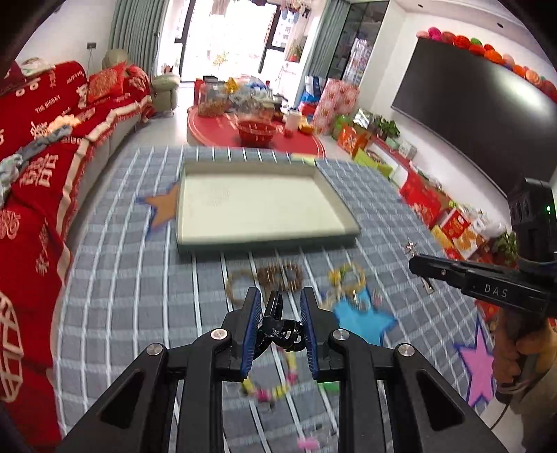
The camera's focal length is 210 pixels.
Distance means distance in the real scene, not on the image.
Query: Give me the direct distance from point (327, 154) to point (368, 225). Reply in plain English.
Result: The straight-line distance between point (327, 154) and point (368, 225) is 187.2 cm.
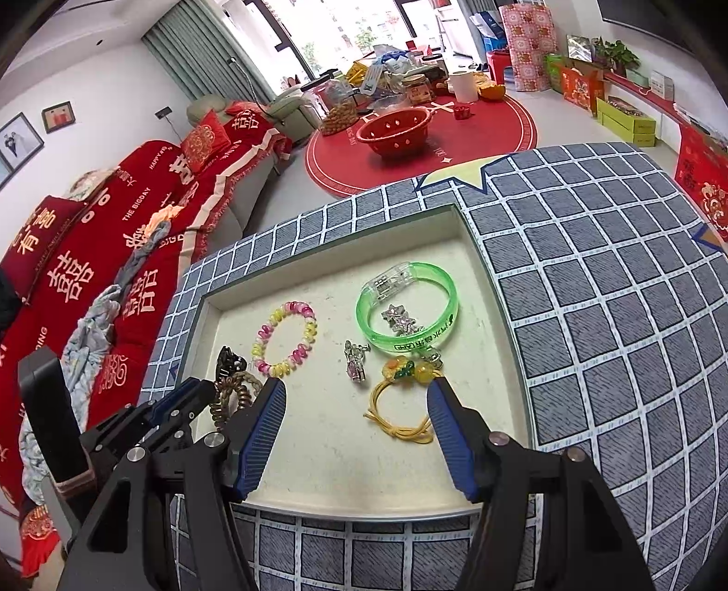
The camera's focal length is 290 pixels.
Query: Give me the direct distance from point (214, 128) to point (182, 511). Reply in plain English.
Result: The straight-line distance between point (214, 128) and point (182, 511) is 215.3 cm.
